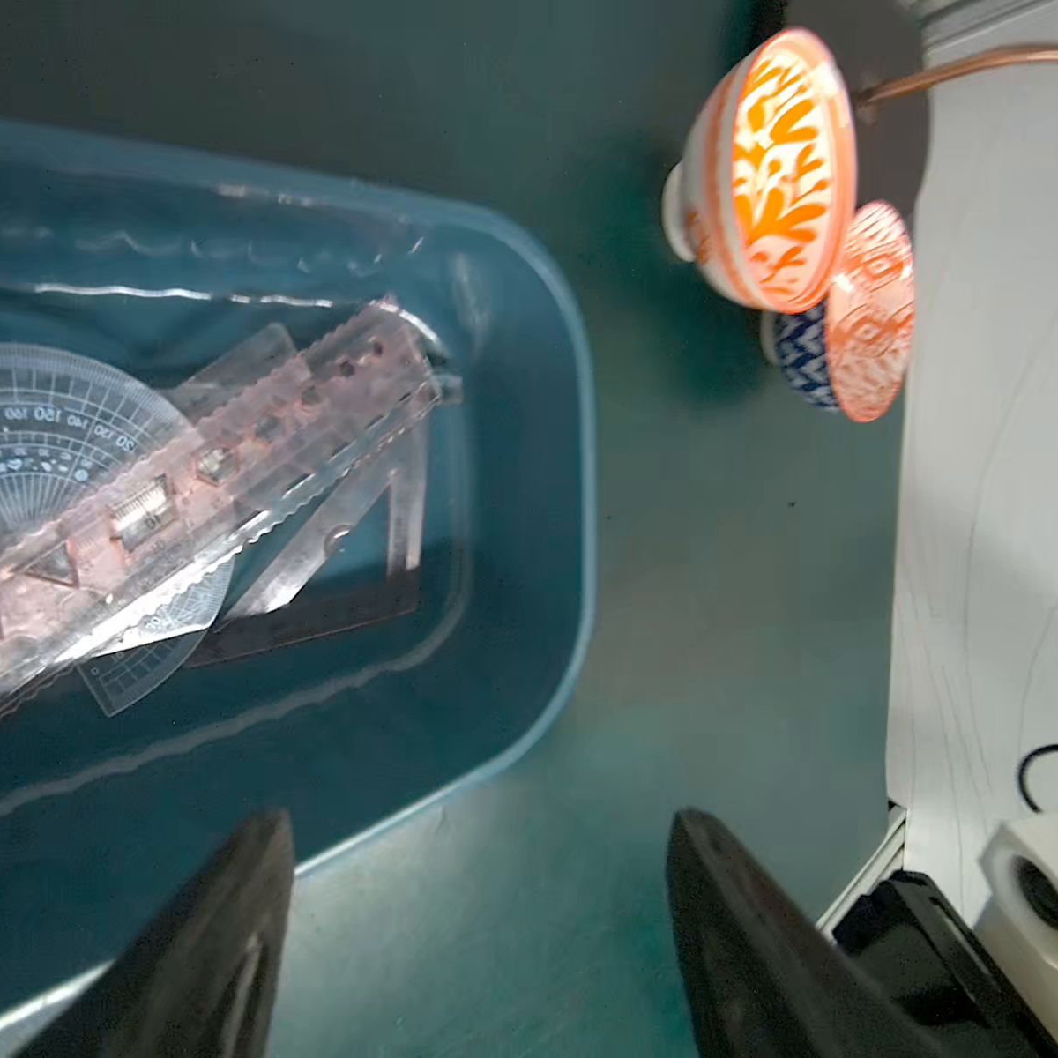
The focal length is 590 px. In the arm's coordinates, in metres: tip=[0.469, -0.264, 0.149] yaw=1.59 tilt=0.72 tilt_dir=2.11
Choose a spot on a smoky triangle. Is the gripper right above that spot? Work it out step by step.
Smoky triangle: pixel (321, 603)
Going straight down, the gripper lands at: (246, 632)
Error right in the image ≈ 0.026 m
Error up in the image ≈ 0.005 m
Image right, in the arm's axes = (cos(yaw), sin(yaw)) = (cos(1.59), sin(1.59)) = (-0.019, 1.000)
Image up, in the arm's axes = (-sin(yaw), cos(yaw)) = (-1.000, -0.019)
Move = error right × image right + error up × image up = 0.026 × (-0.019, 1.000) + 0.005 × (-1.000, -0.019) = (-0.005, 0.026) m
New position = tip + move = (0.469, -0.264) + (-0.005, 0.026) = (0.464, -0.238) m
Length of the move = √((-0.005)² + 0.026²) = 0.026 m
Lined up (within 0.02 m)? 0.026 ≥ 0.02, so no
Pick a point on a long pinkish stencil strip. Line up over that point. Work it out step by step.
Long pinkish stencil strip: pixel (103, 539)
Going straight down, the gripper lands at: (246, 632)
Error right in the image ≈ -0.039 m
Error up in the image ≈ 0.036 m
Image right, in the arm's axes = (cos(yaw), sin(yaw)) = (cos(1.59), sin(1.59)) = (-0.019, 1.000)
Image up, in the arm's axes = (-sin(yaw), cos(yaw)) = (-1.000, -0.019)
Move = error right × image right + error up × image up = -0.039 × (-0.019, 1.000) + 0.036 × (-1.000, -0.019) = (-0.035, -0.040) m
New position = tip + move = (0.469, -0.264) + (-0.035, -0.040) = (0.434, -0.304) m
Length of the move = √((-0.035)² + (-0.040)²) = 0.053 m
Lined up before the move (within 0.02 m)? 0.053 ≥ 0.02, so no
